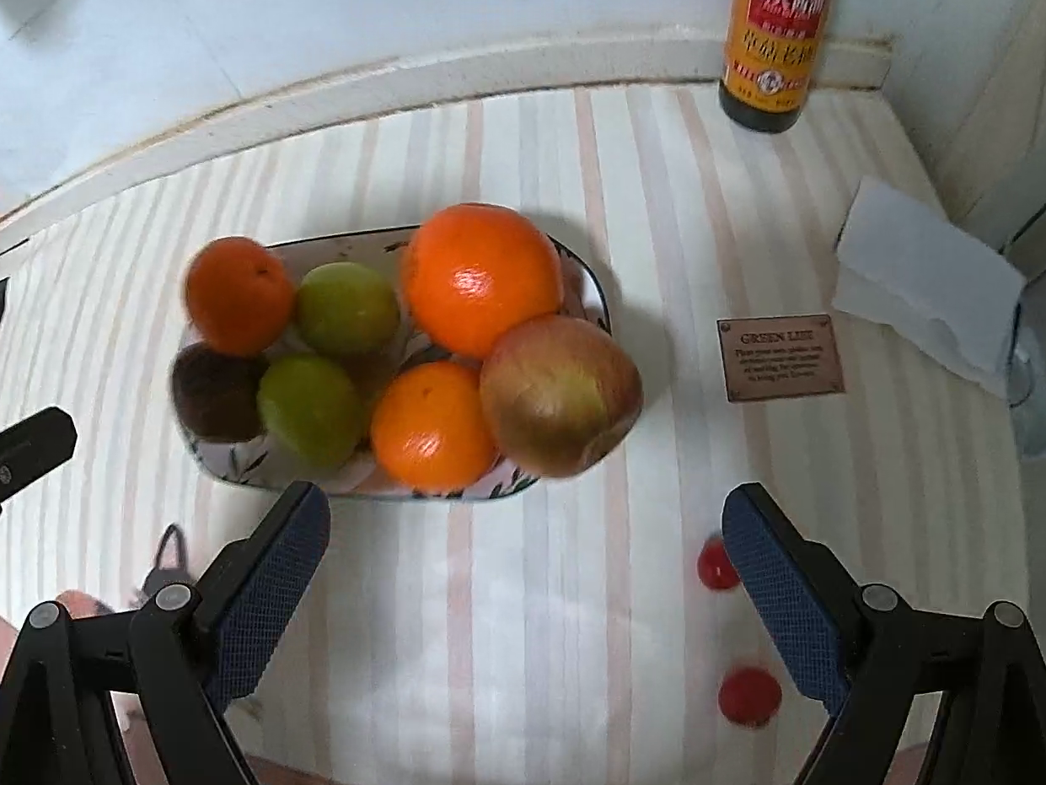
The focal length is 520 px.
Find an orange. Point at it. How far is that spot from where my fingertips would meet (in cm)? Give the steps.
Where the fingertips would meet: pixel (529, 486), depth: about 12.9 cm
Orange: pixel (478, 271), depth: about 22.7 cm
Ahead = object depth - fingertip depth = 22.7 - 12.9 = 9.8 cm
Right of the fingertips: about -2.2 cm
Down from the fingertips: about -6.8 cm
Total distance = sqrt(ahead^2 + right^2 + down^2) = sqrt(9.8^2 + (-2.2)^2 + (-6.8)^2) = 12.1 cm
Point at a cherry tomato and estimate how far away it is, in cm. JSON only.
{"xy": [749, 693], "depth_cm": 19.2}
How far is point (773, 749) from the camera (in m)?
0.19
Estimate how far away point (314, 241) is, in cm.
31.2
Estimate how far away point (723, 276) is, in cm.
29.6
